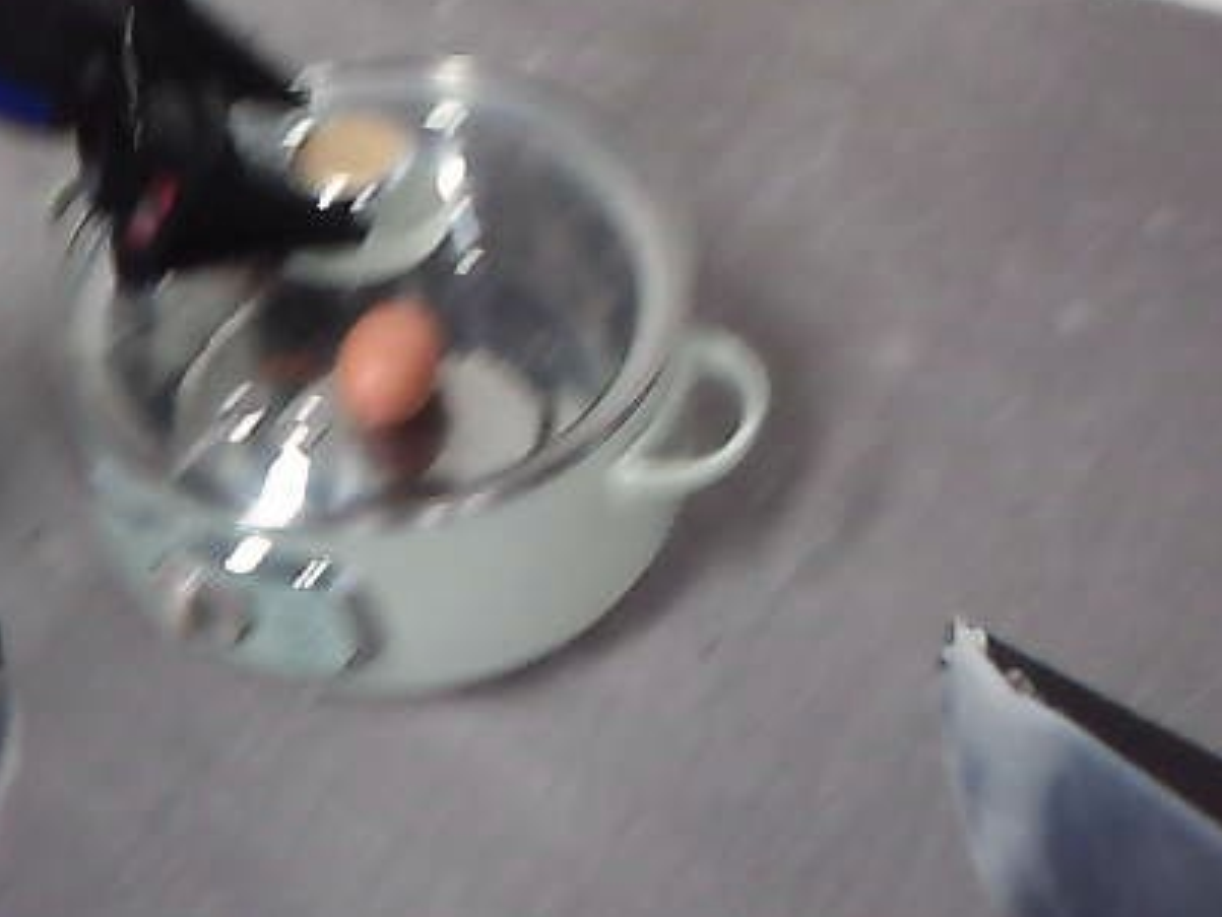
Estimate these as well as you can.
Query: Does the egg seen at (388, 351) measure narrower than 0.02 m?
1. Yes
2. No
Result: 2.
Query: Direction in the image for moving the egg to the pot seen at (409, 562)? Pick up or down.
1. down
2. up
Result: 1.
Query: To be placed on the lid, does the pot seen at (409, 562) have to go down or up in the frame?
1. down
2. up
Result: 2.
